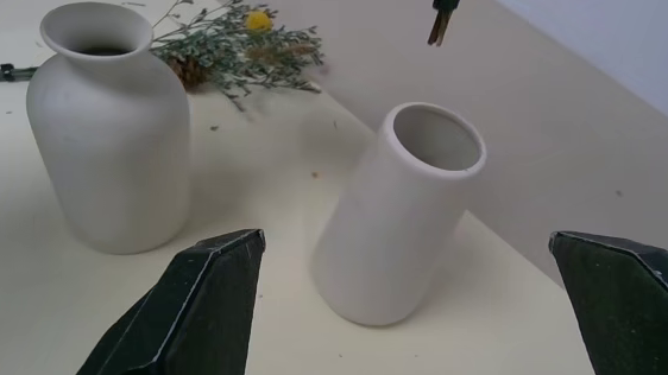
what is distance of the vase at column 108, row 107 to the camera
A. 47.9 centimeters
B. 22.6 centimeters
B

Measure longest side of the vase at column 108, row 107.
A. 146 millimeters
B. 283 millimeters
A

